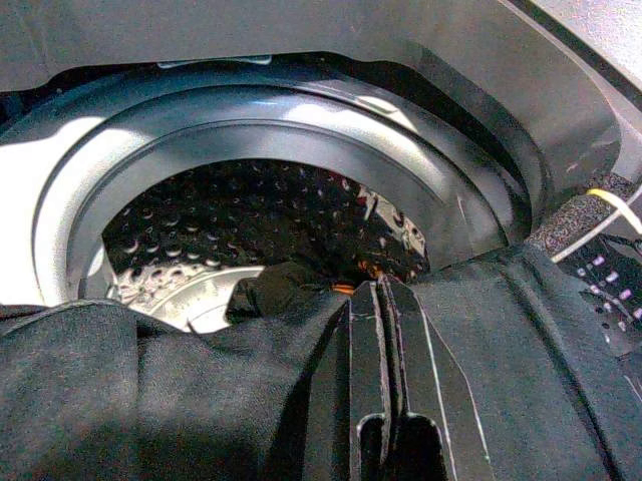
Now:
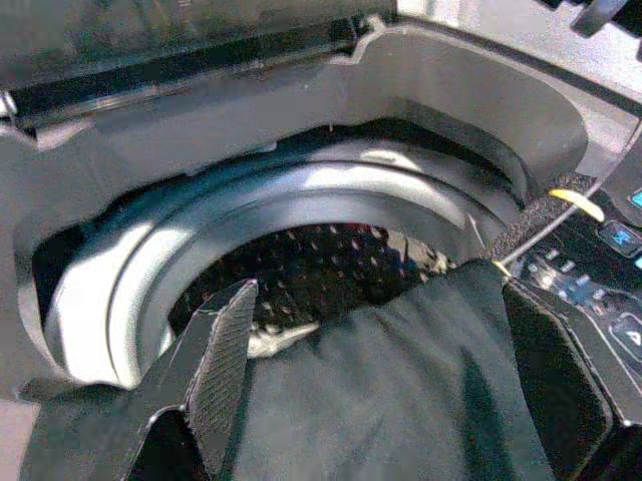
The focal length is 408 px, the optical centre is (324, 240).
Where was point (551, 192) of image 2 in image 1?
[592, 191]
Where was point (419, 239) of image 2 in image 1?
[391, 202]
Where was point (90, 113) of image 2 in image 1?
out of view
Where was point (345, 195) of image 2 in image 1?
[328, 138]
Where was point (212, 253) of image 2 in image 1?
[169, 168]
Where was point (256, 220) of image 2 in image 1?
[225, 142]
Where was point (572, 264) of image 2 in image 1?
[615, 275]
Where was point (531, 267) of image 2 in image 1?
[579, 270]
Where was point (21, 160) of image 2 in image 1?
out of view
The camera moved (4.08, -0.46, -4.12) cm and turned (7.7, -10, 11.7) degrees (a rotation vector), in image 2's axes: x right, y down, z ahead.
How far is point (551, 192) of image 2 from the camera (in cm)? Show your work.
Same point in image 1: (592, 191)
Lens distortion: small
Corrected for the turn = (592, 191) rotated by (-7.7, 10, -11.7) degrees = (689, 175)
Shift in x = 689 - 551 = 138 px
Pixels from centre = 689 - 324 = 365 px
Depth = (focal length · move right - pixels from centre · move ahead) / shift = (408 · 4.08 - 365 · (-4.12)) / 138 = (1664.64 - (-1503.8)) / 138 = 3168.44 / 138 = 23.0 cm
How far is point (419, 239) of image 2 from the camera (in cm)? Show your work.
Same point in image 1: (391, 202)
Lens distortion: small
Corrected for the turn = (391, 202) rotated by (-7.7, 10, -11.7) degrees = (462, 236)
Shift in x = 462 - 419 = 43 px
Pixels from centre = 462 - 324 = 138 px
Depth = (focal length · move right - pixels from centre · move ahead) / shift = (408 · 4.08 - 138 · (-4.12)) / 43 = (1664.64 - (-568.56)) / 43 = 2233.2 / 43 = 51.9 cm
